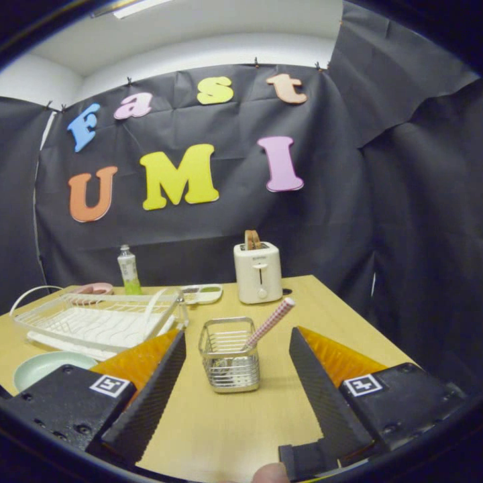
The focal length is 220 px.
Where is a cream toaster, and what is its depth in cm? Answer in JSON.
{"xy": [257, 262], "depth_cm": 58.0}
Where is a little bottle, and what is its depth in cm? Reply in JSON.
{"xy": [125, 259], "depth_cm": 66.7}
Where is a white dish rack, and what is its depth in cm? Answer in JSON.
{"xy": [90, 324], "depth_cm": 42.9}
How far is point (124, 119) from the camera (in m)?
0.87
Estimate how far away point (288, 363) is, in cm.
29.2
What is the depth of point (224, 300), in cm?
65.3
